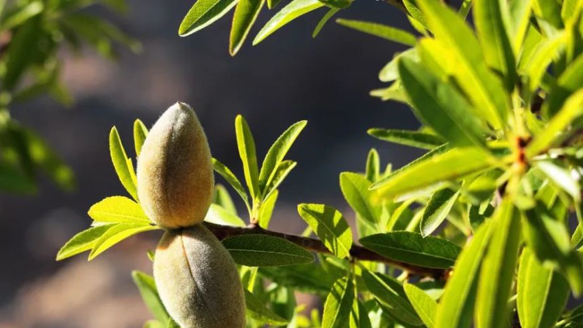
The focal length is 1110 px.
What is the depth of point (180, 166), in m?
0.31
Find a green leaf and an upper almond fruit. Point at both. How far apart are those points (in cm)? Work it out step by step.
Green leaf: at (497, 276), depth ≈ 25.8 cm
Upper almond fruit: at (175, 170), depth ≈ 31.2 cm
Offset across the image ≈ 8.3 cm
Depth offset = 31.2 - 25.8 = 5.4 cm
Distance = √(offset across the image² + depth offset²) = √(8.3² + 5.4²) = 9.9 cm
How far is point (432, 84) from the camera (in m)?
0.26
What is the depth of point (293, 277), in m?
0.39
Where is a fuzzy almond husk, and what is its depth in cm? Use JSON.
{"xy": [201, 288], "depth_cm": 30.7}
